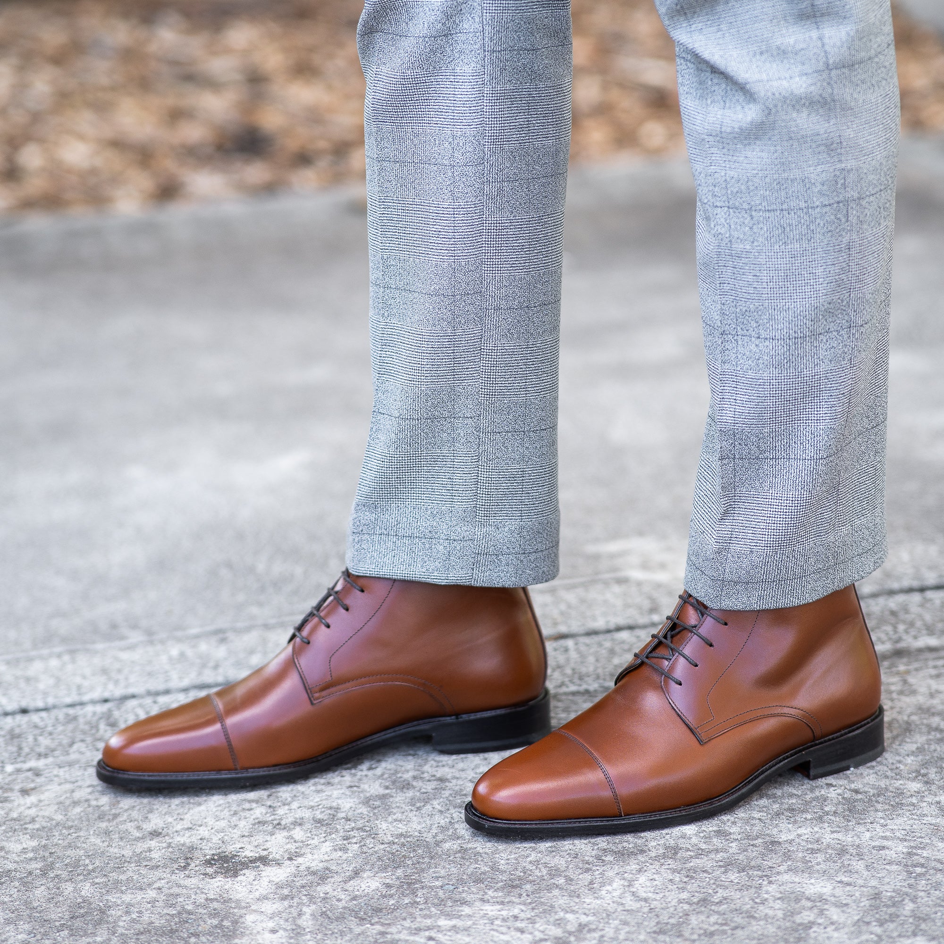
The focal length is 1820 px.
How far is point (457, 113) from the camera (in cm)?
105.9
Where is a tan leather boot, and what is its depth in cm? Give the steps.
Position in the image: (354, 688)
Edges: (97, 767), (539, 635)
Size in the image = sqrt((539 - 97)**2 + (767 - 635)**2) = 461 px
Real size ~ 28.5 cm
Distance from the camera = focal length * real size / size in the image = 1820 * 28.5 / 461 = 112.5 cm
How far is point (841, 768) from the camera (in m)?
1.089
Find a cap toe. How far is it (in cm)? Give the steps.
Position in the image: (545, 783)
Edges: (472, 791), (606, 779)
Size in the image = sqrt((606 - 472)**2 + (791 - 779)**2) = 135 px
Real size ~ 7.7 cm
Distance from the camera = focal length * real size / size in the image = 1820 * 7.7 / 135 = 103.8 cm
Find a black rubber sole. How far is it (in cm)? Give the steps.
Position in the image: (439, 730)
Edges: (103, 779), (548, 719)
Size in the image = sqrt((548 - 103)**2 + (779 - 719)**2) = 449 px
Real size ~ 28.3 cm
Distance from the camera = focal length * real size / size in the image = 1820 * 28.3 / 449 = 114.7 cm
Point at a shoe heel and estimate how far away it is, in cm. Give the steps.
Position in the image: (493, 728)
Edges: (432, 742), (549, 716)
Size in the image = sqrt((549 - 432)**2 + (742 - 716)**2) = 120 px
Real size ~ 7.5 cm
Distance from the camera = focal length * real size / size in the image = 1820 * 7.5 / 120 = 113.8 cm
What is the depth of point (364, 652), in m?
1.116
